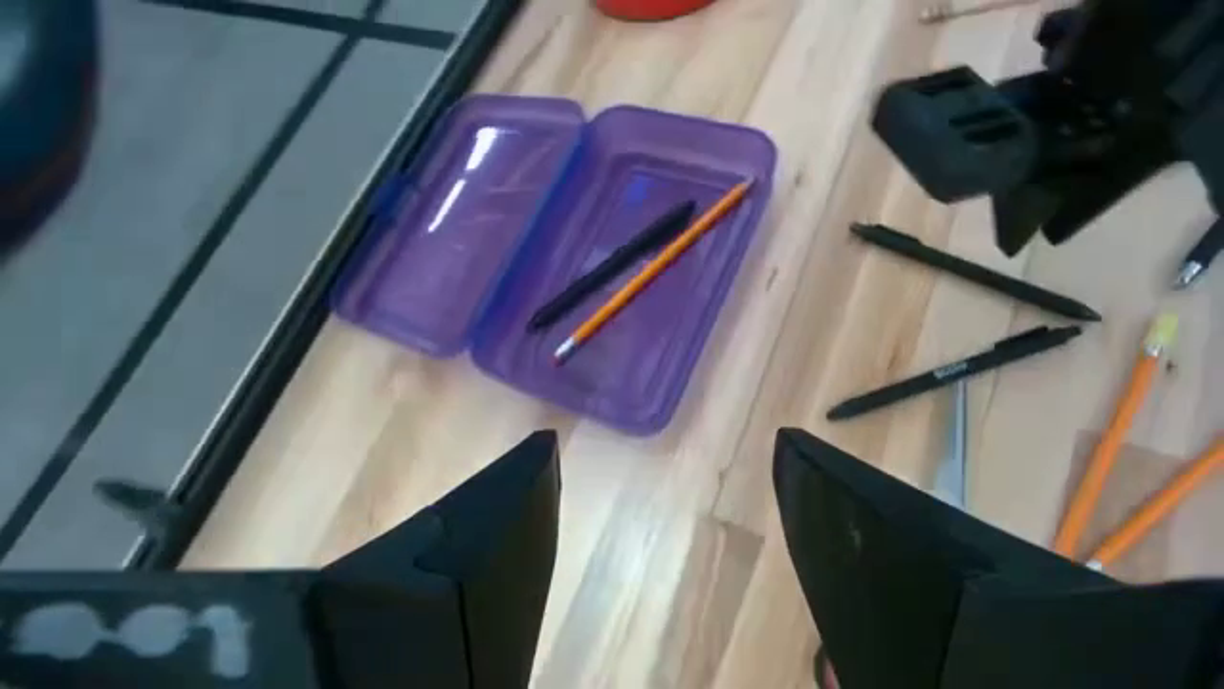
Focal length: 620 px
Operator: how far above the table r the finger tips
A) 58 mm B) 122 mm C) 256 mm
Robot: C) 256 mm
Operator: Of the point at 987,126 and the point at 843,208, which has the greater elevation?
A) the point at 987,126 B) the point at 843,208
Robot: A) the point at 987,126
